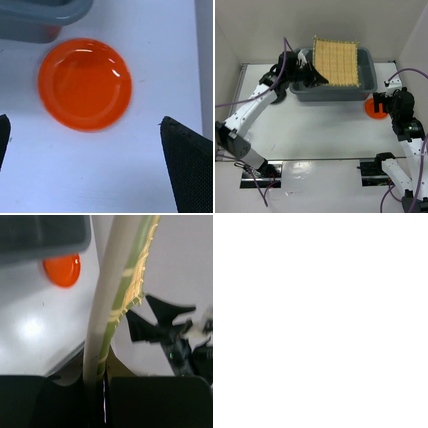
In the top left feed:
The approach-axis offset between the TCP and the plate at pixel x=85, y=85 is 193 mm.
